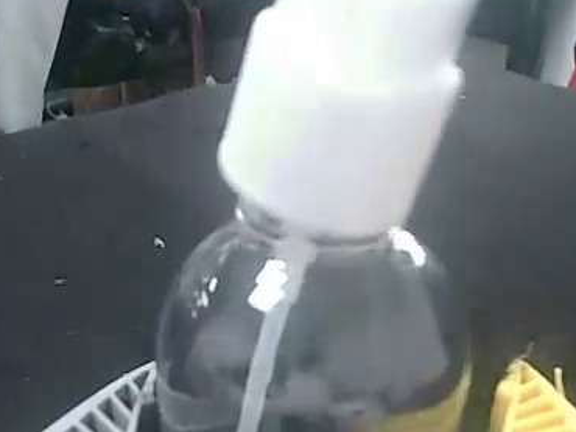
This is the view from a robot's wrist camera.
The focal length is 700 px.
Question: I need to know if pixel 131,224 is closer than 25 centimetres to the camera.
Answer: no

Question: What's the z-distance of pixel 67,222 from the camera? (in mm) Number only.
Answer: 337

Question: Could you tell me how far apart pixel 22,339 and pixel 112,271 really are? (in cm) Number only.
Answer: 5.3

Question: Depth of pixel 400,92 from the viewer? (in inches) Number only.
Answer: 3.3

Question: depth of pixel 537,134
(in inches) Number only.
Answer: 17.3

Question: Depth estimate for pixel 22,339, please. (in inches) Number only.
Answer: 9.8

